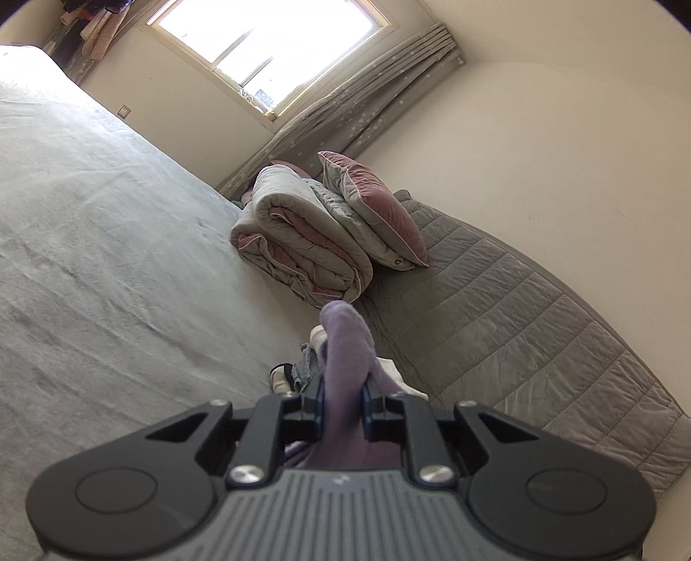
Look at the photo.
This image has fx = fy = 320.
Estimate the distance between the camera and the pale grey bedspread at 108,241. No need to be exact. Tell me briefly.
Roughly 459 millimeters from the viewpoint.

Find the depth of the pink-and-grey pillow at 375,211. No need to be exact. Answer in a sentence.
That's 1037 millimeters.

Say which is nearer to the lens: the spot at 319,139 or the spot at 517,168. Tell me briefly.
Should be the spot at 517,168.

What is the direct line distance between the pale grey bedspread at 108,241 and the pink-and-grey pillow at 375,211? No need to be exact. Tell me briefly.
Around 807 millimeters.

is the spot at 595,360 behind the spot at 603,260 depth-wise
no

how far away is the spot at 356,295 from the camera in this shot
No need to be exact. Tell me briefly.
1153 millimeters.

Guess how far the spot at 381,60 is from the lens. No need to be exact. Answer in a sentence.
The depth is 1958 millimeters.

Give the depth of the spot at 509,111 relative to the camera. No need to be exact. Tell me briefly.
About 1498 millimeters from the camera.

